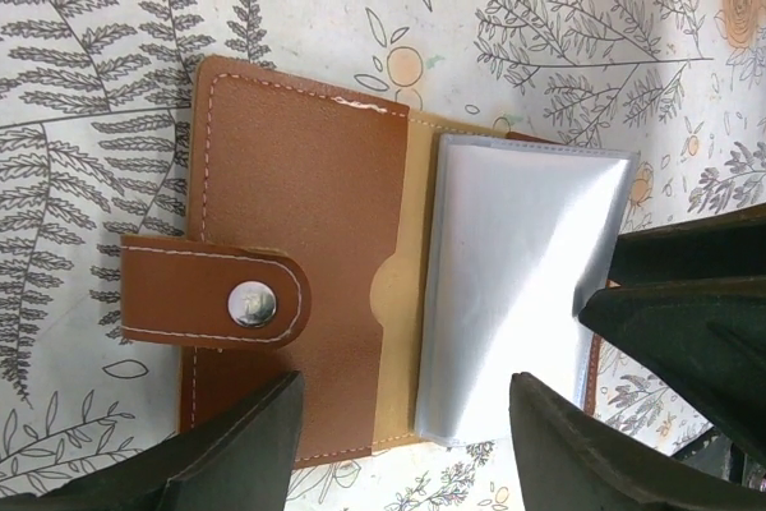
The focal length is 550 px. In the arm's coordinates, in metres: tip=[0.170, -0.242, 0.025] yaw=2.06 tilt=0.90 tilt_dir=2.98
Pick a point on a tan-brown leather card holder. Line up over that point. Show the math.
Tan-brown leather card holder: at (314, 153)
Where the gripper would land: (368, 365)
Error right in the image ≈ -0.017 m
Error up in the image ≈ 0.060 m
Image right, in the arm's axes = (cos(yaw), sin(yaw)) = (cos(2.06), sin(2.06)) = (-0.470, 0.883)
Image up, in the arm's axes = (-sin(yaw), cos(yaw)) = (-0.883, -0.470)
Move = error right × image right + error up × image up = -0.017 × (-0.470, 0.883) + 0.060 × (-0.883, -0.470) = (-0.045, -0.043) m
New position = tip + move = (0.170, -0.242) + (-0.045, -0.043) = (0.125, -0.285) m
Length of the move = √((-0.045)² + (-0.043)²) = 0.062 m
Lined up to begin with (within 0.02 m)? 0.062 ≥ 0.02, so no
